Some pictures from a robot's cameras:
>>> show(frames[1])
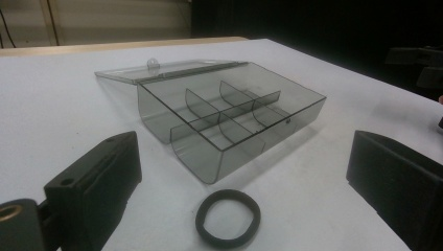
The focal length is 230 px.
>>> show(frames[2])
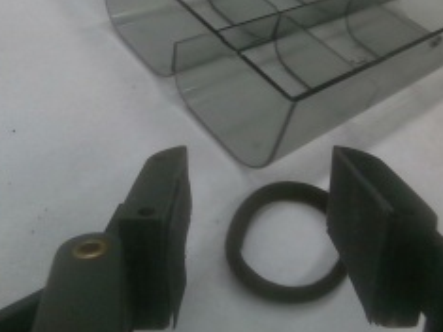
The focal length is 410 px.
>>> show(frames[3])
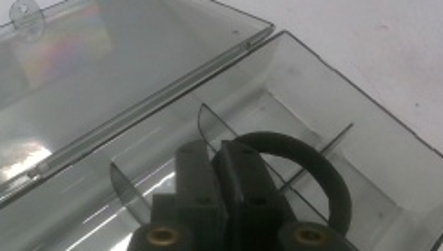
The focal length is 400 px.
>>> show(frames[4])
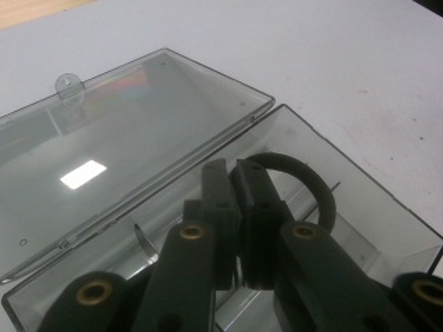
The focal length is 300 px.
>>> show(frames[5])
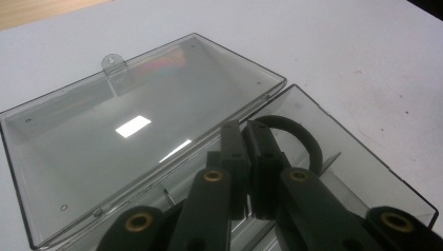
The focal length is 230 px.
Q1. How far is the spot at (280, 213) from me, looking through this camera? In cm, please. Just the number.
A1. 7.3

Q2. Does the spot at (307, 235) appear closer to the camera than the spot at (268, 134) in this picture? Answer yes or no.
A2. yes

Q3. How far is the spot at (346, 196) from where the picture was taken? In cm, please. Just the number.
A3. 18.3

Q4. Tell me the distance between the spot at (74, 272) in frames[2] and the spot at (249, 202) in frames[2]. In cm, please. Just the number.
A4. 9.2

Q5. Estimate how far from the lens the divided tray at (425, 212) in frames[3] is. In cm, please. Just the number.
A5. 22.3

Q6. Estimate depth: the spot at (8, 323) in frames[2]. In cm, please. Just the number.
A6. 6.5

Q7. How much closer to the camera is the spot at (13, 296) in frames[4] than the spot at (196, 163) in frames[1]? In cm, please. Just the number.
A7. 7.4

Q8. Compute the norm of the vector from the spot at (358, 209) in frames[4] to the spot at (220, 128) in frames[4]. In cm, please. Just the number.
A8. 11.2

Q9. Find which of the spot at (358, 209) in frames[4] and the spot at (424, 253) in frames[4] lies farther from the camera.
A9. spot at (358, 209) in frames[4]

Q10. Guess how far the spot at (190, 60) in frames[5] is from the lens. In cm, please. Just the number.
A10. 22.7

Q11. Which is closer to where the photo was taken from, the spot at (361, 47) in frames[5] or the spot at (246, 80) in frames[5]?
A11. spot at (246, 80) in frames[5]

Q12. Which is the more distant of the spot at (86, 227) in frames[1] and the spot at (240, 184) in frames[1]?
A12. spot at (240, 184) in frames[1]

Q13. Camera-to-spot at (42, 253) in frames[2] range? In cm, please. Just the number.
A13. 12.8

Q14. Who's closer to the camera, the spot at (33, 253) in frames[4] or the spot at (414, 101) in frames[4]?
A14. spot at (33, 253) in frames[4]

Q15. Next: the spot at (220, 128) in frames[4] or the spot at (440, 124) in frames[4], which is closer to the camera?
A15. spot at (220, 128) in frames[4]

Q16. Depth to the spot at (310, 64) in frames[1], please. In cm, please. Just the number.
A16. 54.6

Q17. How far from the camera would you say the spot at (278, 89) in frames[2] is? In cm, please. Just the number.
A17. 12.5

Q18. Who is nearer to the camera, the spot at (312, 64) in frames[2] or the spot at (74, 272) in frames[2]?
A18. spot at (74, 272) in frames[2]

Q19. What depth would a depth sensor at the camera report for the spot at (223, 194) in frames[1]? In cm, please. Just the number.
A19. 18.2

